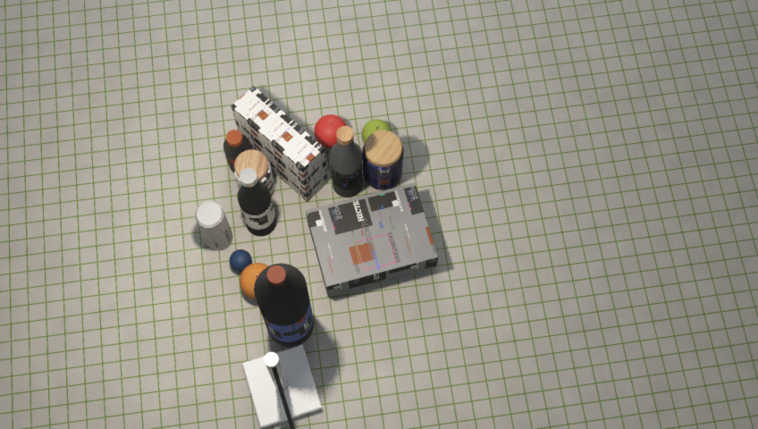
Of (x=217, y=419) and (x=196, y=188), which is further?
(x=196, y=188)

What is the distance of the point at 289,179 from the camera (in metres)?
1.959

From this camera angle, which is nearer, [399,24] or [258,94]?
[258,94]

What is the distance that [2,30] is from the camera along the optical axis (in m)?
2.119

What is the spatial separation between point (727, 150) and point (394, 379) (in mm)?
815

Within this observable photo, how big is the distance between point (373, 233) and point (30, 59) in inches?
32.18

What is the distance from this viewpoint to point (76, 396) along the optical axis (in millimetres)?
1850

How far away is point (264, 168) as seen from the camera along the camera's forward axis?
6.182 feet

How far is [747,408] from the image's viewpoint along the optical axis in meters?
1.853

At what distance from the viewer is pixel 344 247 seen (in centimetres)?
188.7

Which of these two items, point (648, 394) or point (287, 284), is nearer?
point (287, 284)

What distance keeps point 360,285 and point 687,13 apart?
0.918 metres

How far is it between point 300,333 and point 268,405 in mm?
143

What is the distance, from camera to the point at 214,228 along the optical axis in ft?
6.032

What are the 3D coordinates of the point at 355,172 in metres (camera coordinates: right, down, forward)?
(-0.044, -0.077, 1.889)

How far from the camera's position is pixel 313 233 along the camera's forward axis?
6.221 ft

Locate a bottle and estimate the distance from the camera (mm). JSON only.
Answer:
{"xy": [284, 304], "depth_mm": 1655}

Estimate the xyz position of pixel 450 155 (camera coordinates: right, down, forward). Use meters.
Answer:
(0.144, -0.119, 2.027)
